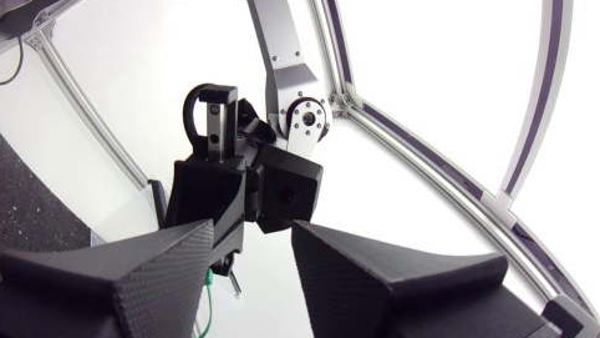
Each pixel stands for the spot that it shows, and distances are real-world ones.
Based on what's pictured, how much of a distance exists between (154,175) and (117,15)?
1.725 feet

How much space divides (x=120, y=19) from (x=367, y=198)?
81.7cm

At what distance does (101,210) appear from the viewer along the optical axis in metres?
0.510

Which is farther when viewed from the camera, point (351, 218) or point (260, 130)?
point (351, 218)

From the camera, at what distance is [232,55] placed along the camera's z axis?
2.479 ft

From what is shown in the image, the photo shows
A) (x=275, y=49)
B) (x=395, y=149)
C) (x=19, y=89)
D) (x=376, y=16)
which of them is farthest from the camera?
(x=395, y=149)

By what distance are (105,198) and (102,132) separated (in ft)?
0.712

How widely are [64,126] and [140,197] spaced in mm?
304

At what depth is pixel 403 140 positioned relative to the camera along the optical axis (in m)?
0.831

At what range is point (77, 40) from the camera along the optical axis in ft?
1.626

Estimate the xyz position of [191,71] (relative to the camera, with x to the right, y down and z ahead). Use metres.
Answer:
(-0.301, -0.274, 0.721)

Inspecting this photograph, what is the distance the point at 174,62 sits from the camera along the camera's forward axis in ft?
2.236

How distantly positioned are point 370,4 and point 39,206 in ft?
2.843

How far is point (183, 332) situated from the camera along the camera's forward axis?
3.71 inches

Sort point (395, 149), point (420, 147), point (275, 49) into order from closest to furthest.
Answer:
1. point (275, 49)
2. point (420, 147)
3. point (395, 149)

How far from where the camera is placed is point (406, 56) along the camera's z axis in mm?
668

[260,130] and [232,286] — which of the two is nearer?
[260,130]

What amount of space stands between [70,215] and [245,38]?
2.124 feet

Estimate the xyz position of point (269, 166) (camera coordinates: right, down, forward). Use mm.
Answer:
(-23, -2, 210)

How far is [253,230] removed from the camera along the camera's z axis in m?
0.792

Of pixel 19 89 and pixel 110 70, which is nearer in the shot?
pixel 19 89

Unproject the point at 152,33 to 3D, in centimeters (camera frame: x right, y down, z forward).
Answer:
(-37.4, -35.4, 60.0)

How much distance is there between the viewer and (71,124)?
51.6 cm
